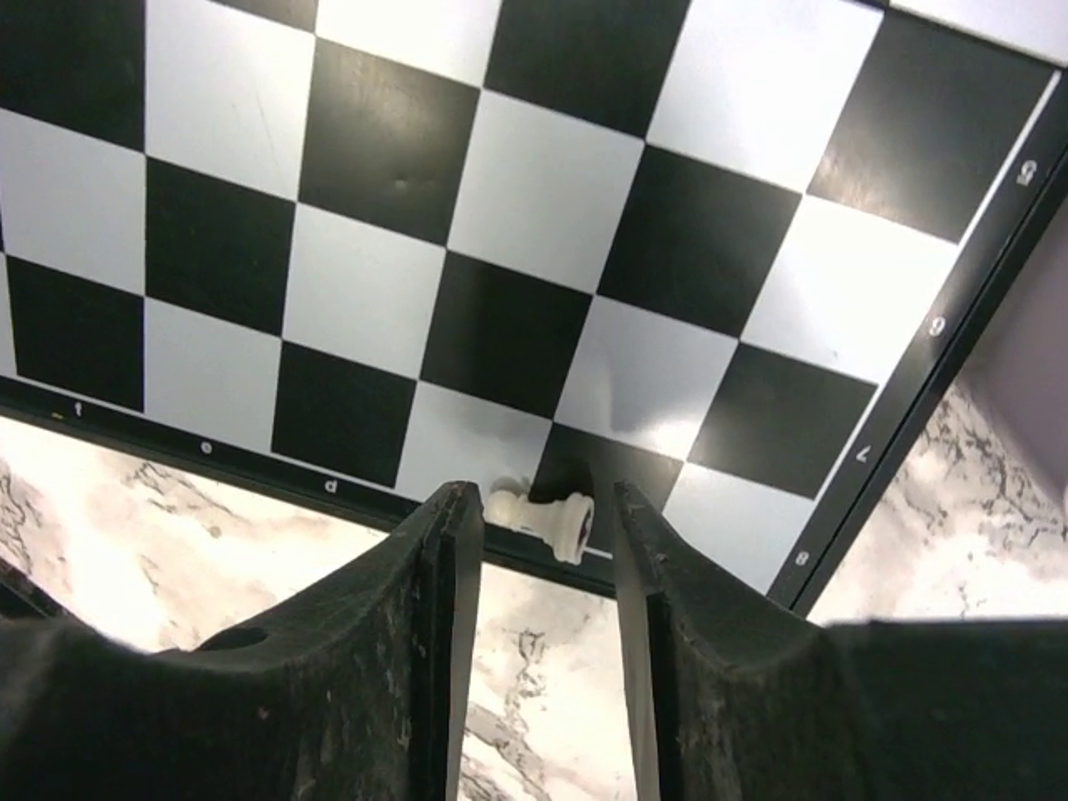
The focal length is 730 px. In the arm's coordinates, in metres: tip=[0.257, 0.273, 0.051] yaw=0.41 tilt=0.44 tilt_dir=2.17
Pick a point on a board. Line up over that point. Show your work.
Board: at (366, 251)
Going straight down, the gripper lands at: (555, 448)
Error right in the picture: about -0.038 m
Error up in the picture: about 0.046 m
Picture right, in the arm's axes = (cos(yaw), sin(yaw)) = (cos(0.41), sin(0.41)) = (0.917, 0.399)
Picture up, in the arm's axes = (-sin(yaw), cos(yaw)) = (-0.399, 0.917)
Move = error right * picture right + error up * picture up = -0.038 * (0.917, 0.399) + 0.046 * (-0.399, 0.917) = (-0.053, 0.027) m
Goal = tip + move = (0.257, 0.273) + (-0.053, 0.027) = (0.204, 0.300) m
Distance to move = sqrt((-0.053)^2 + 0.027^2) = 0.059 m
Already lined up (within 0.02 m)? 0.059 >= 0.02, so no
